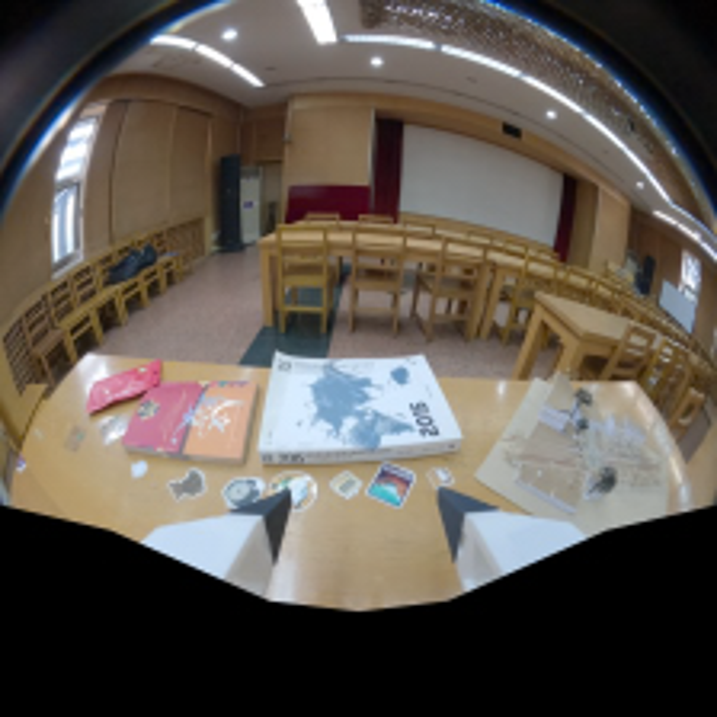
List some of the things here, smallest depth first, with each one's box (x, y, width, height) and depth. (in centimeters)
1. small sticker: [166, 467, 39, 32], 30.3 cm
2. small sticker: [426, 467, 29, 23], 35.0 cm
3. red book: [122, 381, 80, 74], 36.7 cm
4. orange book: [182, 381, 77, 83], 39.9 cm
5. thick white book: [259, 352, 202, 112], 40.4 cm
6. wooden chair: [275, 224, 61, 109], 189.2 cm
7. white projection screen: [400, 125, 163, 121], 502.9 cm

